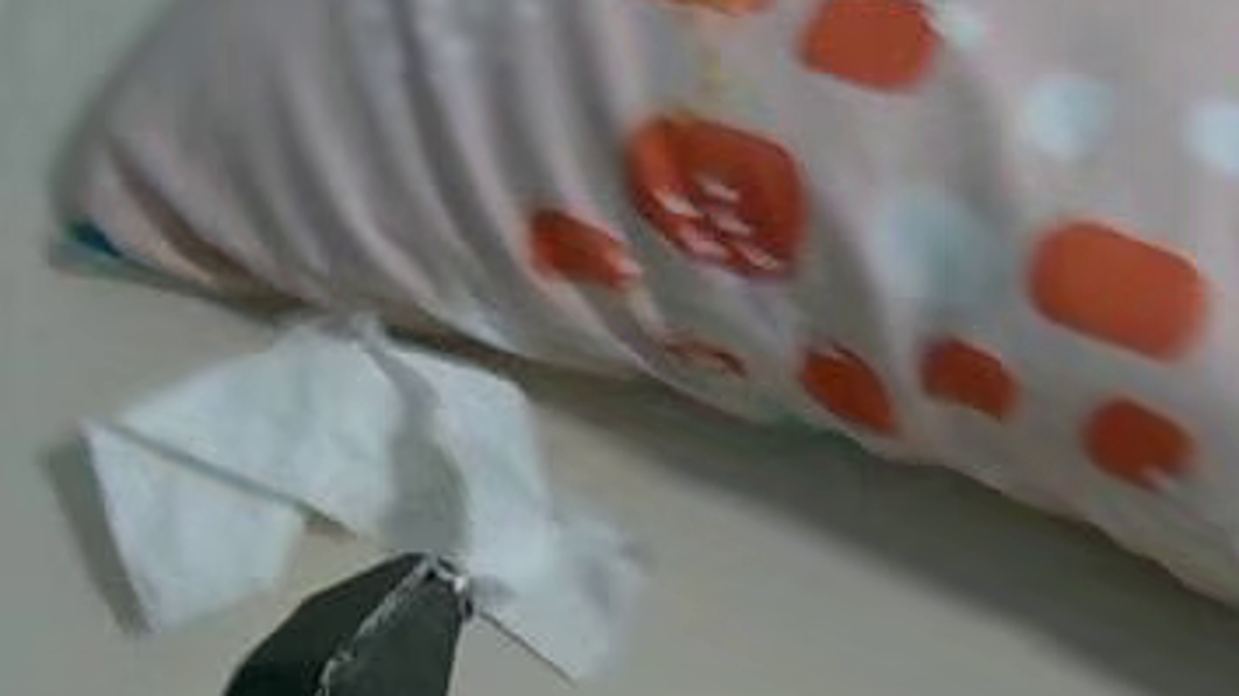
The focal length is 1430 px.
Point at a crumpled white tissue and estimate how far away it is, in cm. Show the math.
Pixel: (341, 466)
Edge pixels: (50, 455), (597, 514)
Span in pixels = √((597 − 50)² + (514 − 455)²) = 550 px
Actual span ≈ 14.1 cm
Depth = focal length × actual span ÷ span in pixels = 1430 × 14.1 ÷ 550 = 36.7 cm
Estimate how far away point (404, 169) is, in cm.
34.9
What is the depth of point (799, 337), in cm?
33.2
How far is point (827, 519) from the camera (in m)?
0.390
